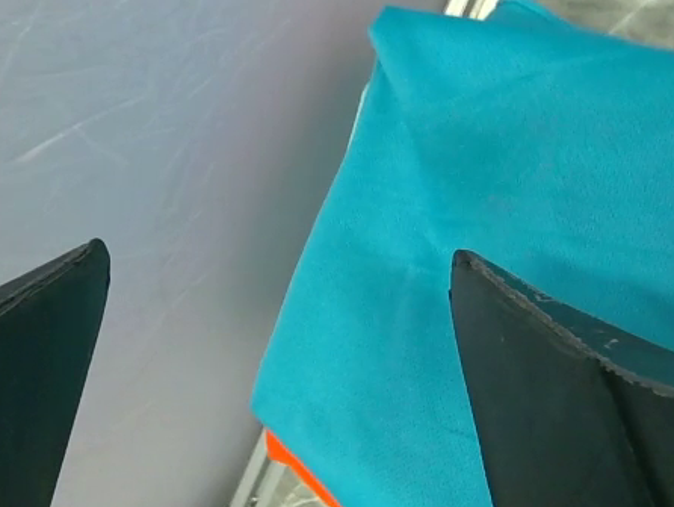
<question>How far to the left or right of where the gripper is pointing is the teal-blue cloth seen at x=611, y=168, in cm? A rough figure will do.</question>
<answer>right by 11 centimeters</answer>
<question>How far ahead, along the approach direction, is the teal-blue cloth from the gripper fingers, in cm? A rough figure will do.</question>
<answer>5 centimeters</answer>
